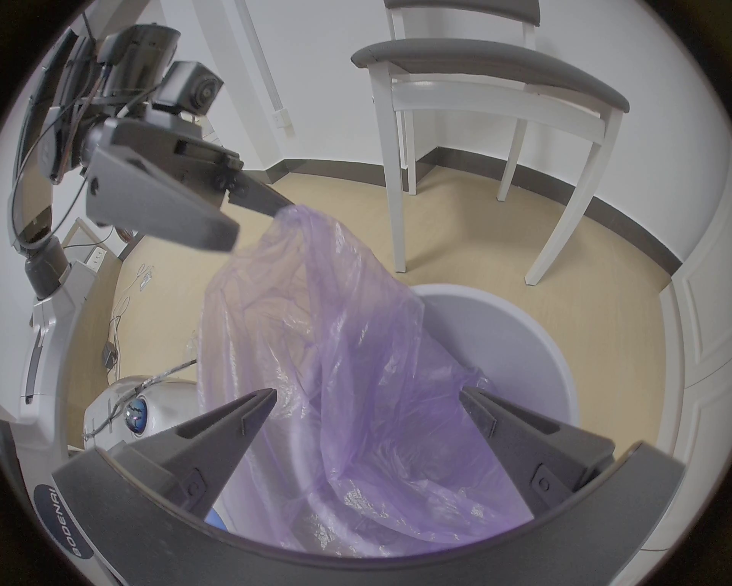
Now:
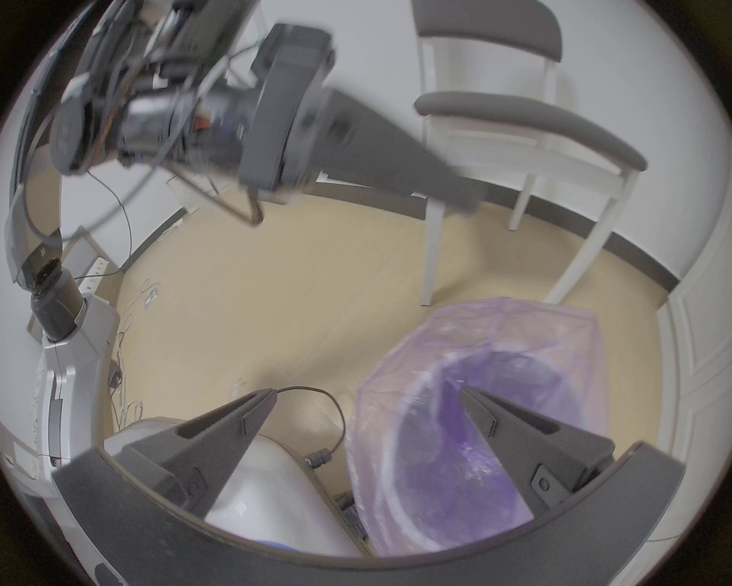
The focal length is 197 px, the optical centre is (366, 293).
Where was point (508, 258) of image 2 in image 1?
[493, 227]
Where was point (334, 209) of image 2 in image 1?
[319, 185]
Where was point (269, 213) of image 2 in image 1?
hidden
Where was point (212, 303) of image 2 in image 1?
[198, 280]
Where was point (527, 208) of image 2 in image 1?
[515, 178]
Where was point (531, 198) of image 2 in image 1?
[518, 168]
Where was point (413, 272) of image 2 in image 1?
[390, 241]
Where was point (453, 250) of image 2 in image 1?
[434, 219]
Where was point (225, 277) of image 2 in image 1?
[212, 255]
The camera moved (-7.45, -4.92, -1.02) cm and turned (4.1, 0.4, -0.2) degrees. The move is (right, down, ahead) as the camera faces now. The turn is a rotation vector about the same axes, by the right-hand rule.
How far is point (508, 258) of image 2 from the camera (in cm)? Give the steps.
Same point in image 1: (493, 227)
Lens distortion: too large to triangulate
Depth by eye ≈ 55.2 cm
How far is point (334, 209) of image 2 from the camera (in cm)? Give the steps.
Same point in image 1: (319, 185)
Lens distortion: too large to triangulate
Depth by eye ≈ 90.2 cm
